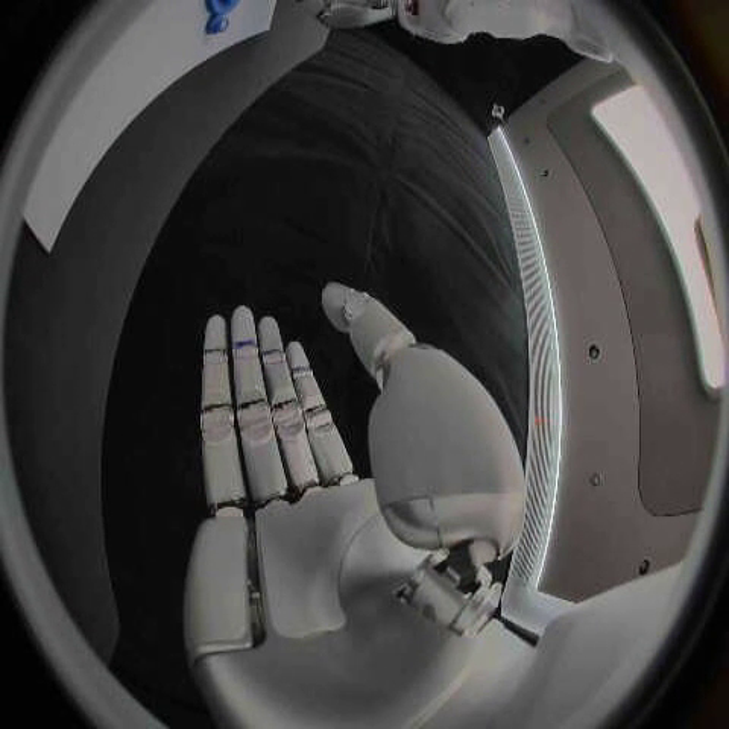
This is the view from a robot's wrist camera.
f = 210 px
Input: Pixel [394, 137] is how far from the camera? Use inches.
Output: About 33 in.
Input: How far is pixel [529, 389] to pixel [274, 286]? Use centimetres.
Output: About 146 cm.
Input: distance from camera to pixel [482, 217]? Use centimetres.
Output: About 108 cm.
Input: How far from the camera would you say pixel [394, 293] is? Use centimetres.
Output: About 70 cm.
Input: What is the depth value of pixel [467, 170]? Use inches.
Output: About 45 in.
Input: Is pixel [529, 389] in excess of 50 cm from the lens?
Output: Yes.
